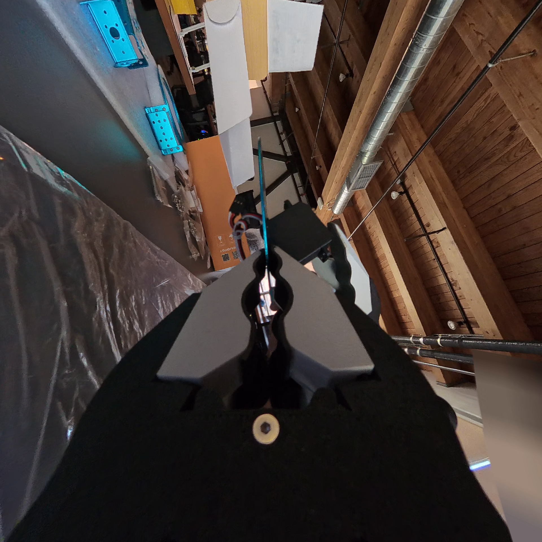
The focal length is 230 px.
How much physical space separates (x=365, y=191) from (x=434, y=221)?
5.287 feet

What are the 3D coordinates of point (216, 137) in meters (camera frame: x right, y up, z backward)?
(-0.120, 0.292, -0.497)

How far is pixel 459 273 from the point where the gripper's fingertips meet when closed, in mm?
3403

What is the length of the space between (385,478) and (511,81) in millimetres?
2973

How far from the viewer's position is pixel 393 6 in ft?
7.31

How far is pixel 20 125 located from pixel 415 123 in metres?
4.09

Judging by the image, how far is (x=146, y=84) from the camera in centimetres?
32.4

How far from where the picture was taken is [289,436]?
0.160ft

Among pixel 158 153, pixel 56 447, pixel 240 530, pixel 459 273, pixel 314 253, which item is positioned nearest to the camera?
pixel 240 530

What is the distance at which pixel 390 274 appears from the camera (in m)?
4.65

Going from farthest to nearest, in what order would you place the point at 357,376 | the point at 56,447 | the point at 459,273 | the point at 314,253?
the point at 459,273 > the point at 314,253 > the point at 56,447 > the point at 357,376

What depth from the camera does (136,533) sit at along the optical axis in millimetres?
37

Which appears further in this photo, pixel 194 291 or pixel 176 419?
pixel 194 291

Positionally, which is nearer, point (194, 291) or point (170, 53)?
point (194, 291)

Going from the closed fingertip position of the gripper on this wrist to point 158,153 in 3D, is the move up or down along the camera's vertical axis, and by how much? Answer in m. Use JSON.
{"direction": "up", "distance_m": 0.141}

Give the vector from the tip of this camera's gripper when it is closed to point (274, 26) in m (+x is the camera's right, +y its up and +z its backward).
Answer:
(0.015, 1.003, -0.792)

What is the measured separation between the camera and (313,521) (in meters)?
0.04

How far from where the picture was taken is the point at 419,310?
3.65 meters

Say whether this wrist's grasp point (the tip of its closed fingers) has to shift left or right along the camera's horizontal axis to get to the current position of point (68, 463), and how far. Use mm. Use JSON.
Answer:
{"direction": "left", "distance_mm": 43}

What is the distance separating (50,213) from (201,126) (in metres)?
3.73

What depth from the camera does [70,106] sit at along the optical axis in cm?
15.4

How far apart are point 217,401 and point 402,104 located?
11.787 feet

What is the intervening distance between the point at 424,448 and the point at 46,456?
5.07 inches

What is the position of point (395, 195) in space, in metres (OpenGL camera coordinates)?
(1.953, 1.188, -3.563)

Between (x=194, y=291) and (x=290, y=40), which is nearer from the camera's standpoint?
(x=194, y=291)

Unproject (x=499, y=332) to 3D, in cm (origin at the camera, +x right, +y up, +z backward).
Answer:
(240.4, -64.5, -239.0)

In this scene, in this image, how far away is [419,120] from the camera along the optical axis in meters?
3.08
